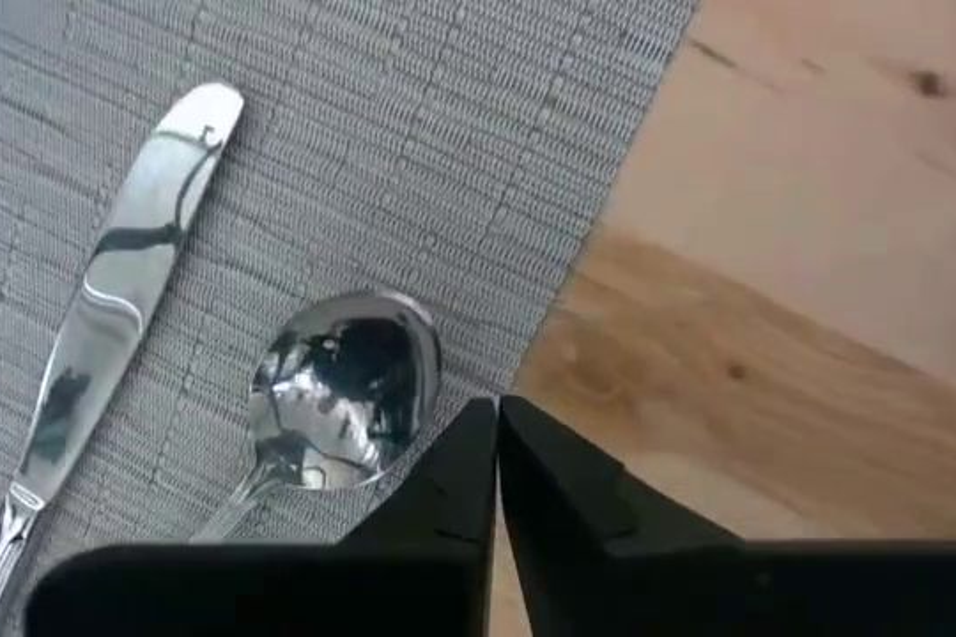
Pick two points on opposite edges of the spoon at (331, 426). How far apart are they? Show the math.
Physical span ≈ 3.8 cm
Edges: (250, 397), (403, 452)
Span in the image = √((403 - 250)² + (452 - 397)²) = 163 px
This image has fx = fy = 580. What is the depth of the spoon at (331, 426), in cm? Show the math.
Depth = focal length · physical span / span in the image = 580 · 3.8 / 163 = 13.5 cm
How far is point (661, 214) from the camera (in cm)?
11.9
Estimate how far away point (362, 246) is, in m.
0.130
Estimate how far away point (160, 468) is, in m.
0.147
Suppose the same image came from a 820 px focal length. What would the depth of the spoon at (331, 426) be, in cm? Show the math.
Depth = focal length · physical span / span in the image = 820 · 3.8 / 163 = 19.1 cm
